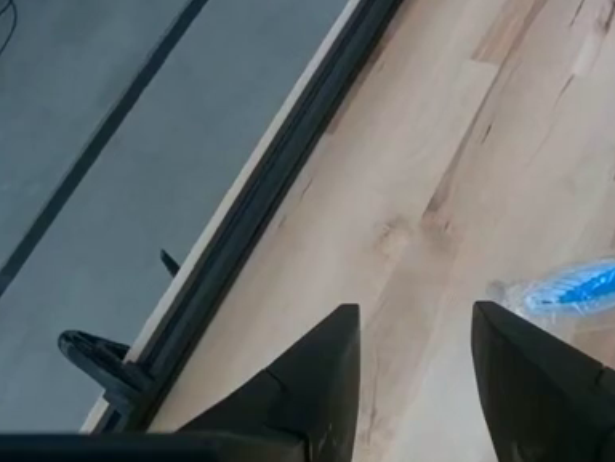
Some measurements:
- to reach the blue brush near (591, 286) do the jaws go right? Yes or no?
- Yes
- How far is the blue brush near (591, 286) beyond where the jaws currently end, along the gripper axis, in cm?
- About 2.4 cm.
